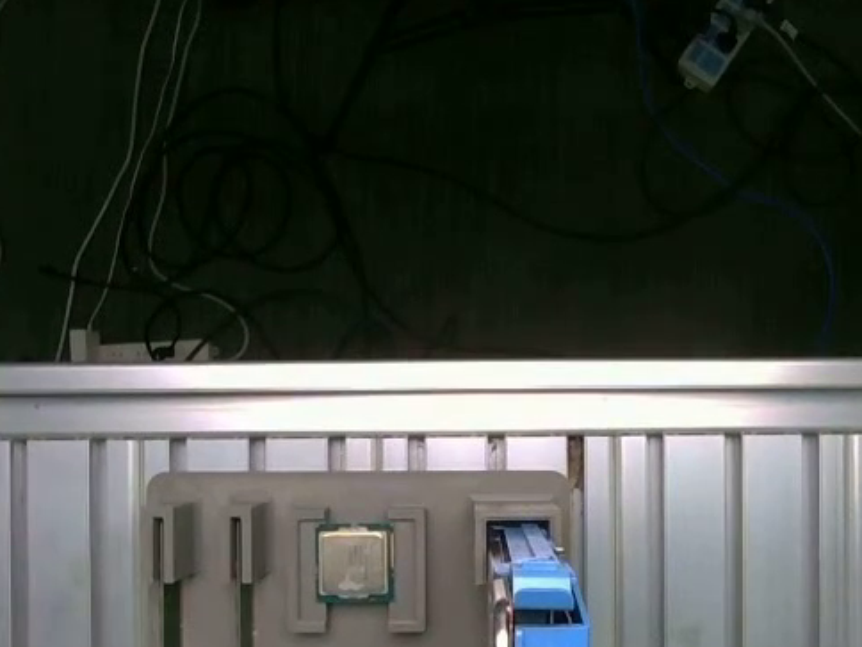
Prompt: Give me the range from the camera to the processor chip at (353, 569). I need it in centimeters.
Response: That's 33.2cm.

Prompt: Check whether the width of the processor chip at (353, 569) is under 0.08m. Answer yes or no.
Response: Yes

